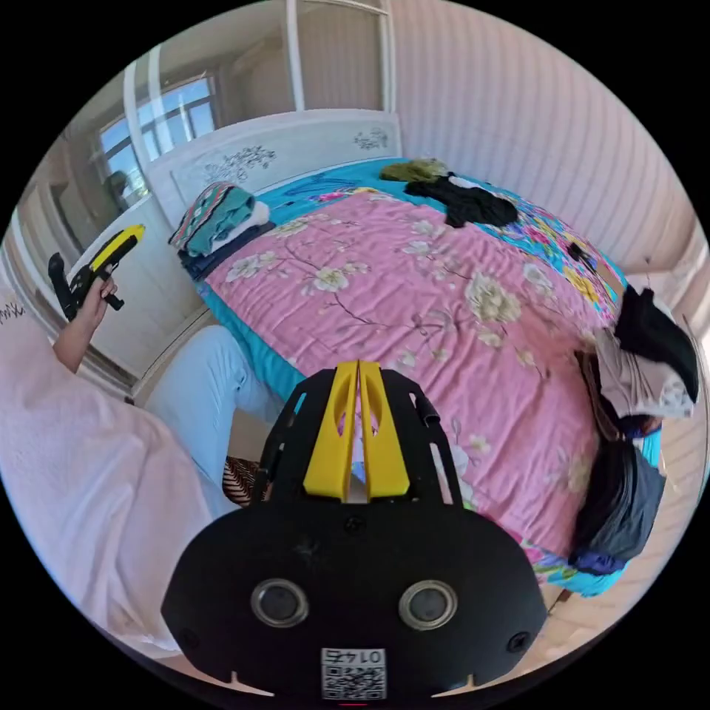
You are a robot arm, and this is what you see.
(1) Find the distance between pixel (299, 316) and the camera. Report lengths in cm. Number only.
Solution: 44.7
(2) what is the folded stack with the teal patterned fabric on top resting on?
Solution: the corner of the bed
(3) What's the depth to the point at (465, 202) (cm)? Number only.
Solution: 72.1
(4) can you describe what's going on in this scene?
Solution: someone in a light top and pale blue pants is beside a bed with a pink flowered cover, with a black and yellow gripper in the foreground. piles of clothes and folded fabric sit around the edges of the bed. there's a white headboard with a floral design, and glass panels behind it reflect a window.
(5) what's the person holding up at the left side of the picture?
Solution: it's a black hand-held gripper tool with a yellow tip.
